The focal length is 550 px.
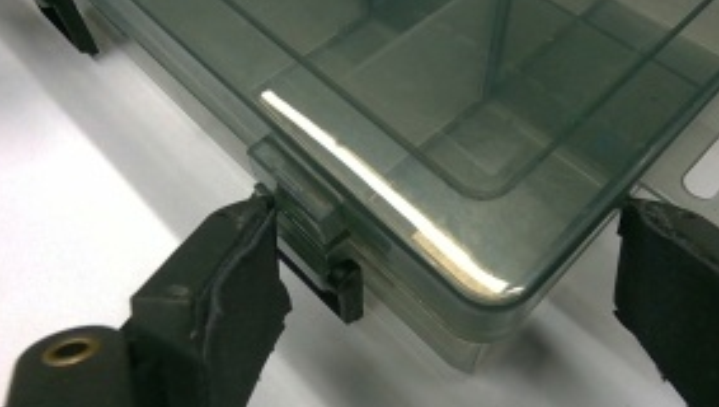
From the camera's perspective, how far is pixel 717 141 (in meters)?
0.113

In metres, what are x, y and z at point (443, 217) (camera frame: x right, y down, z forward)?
(0.013, 0.002, 0.087)

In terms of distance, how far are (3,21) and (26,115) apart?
0.045 m

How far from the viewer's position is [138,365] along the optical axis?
0.066 meters

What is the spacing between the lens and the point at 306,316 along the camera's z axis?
0.419ft

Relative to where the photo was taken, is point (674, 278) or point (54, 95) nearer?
point (674, 278)

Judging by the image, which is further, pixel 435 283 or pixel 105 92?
pixel 105 92

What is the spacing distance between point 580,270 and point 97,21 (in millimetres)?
159

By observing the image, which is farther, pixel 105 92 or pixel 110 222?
pixel 105 92

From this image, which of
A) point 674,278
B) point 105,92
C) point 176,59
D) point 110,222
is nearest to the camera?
point 674,278

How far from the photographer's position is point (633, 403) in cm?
11.2

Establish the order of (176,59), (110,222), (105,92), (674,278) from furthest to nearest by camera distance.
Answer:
1. (105,92)
2. (110,222)
3. (176,59)
4. (674,278)

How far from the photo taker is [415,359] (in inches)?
4.75

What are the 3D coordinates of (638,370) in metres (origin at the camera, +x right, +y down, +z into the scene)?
(0.061, 0.036, 0.115)

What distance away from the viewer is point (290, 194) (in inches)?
3.30

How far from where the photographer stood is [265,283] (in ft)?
0.279

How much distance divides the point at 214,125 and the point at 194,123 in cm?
1.6

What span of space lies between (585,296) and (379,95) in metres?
0.073

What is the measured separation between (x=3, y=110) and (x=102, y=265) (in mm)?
65

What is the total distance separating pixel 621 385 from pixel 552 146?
0.064 m

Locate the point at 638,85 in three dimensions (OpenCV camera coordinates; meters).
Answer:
(0.049, -0.021, 0.093)

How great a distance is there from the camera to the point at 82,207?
14.8cm

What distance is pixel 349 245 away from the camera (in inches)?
3.41
